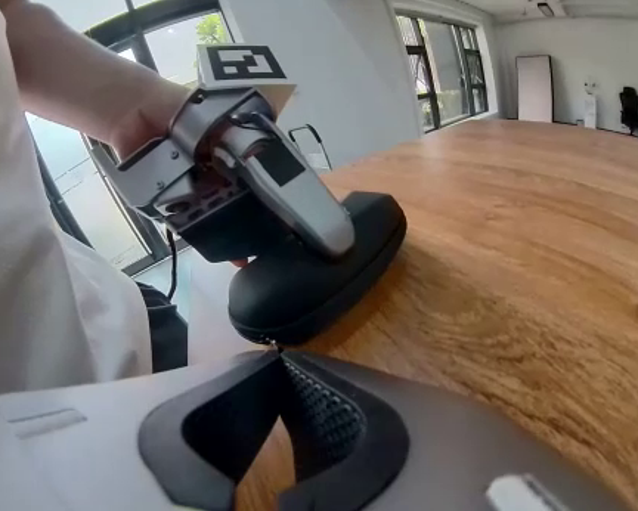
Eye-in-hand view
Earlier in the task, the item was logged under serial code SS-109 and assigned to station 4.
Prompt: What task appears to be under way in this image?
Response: Two gripper devices appear to be handling a black case, possibly to open or close it.

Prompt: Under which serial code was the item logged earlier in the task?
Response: Serial code SS-109

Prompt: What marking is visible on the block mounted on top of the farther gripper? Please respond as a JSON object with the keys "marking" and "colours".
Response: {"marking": "square-patterned fiducial marker", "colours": ["black", "white"]}

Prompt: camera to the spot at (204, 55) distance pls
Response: about 11.2 centimetres

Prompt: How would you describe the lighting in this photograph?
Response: The scene is brightly lit, with daylight coming in through the windows.

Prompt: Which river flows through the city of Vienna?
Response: The Danube

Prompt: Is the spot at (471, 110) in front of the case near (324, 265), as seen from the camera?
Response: no

